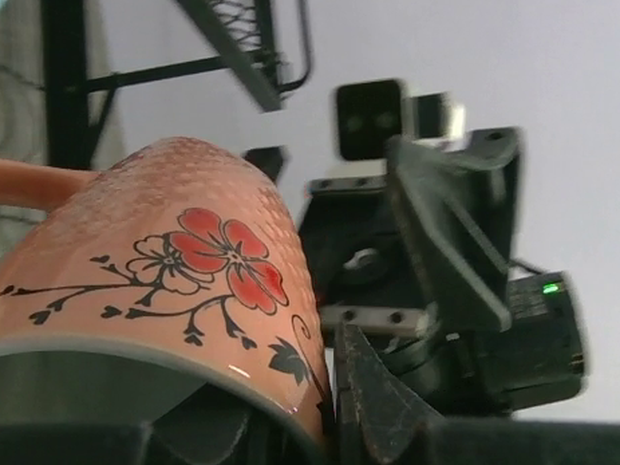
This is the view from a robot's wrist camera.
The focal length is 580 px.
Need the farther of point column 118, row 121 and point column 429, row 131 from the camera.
point column 118, row 121
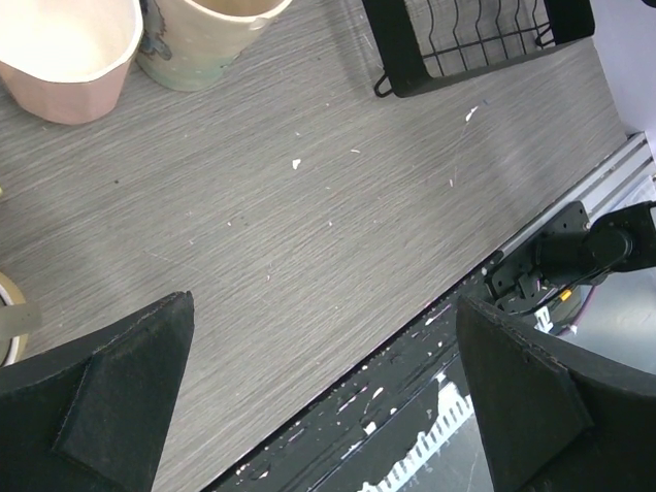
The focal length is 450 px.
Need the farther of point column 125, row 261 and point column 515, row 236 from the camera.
point column 515, row 236
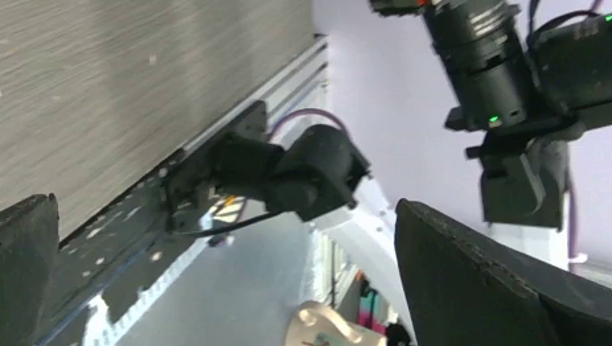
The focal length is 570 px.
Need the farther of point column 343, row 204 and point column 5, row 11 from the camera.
point column 343, row 204
